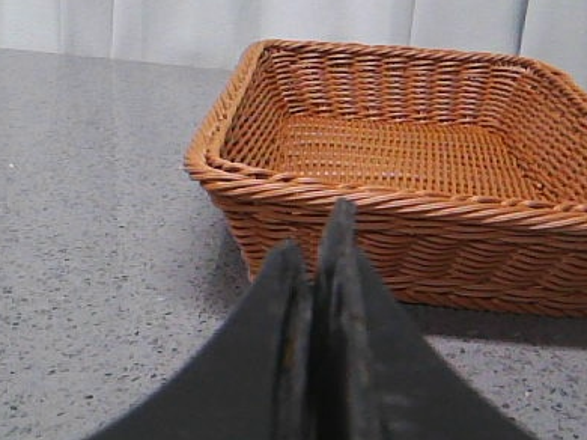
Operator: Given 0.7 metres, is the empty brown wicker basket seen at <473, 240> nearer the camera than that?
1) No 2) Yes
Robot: 2)
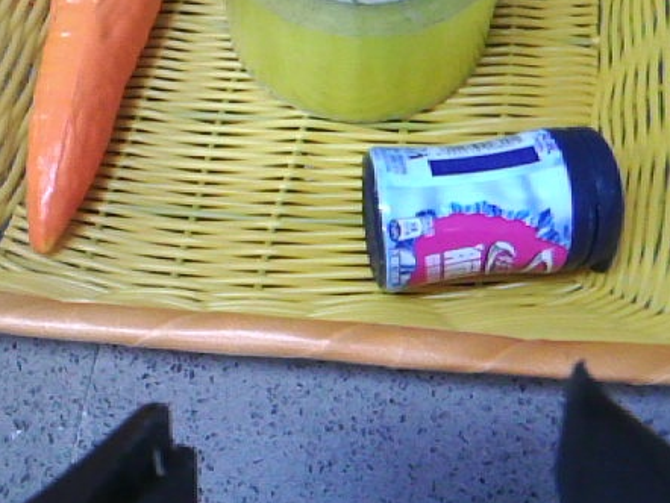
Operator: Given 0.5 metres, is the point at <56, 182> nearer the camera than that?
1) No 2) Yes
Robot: 2)
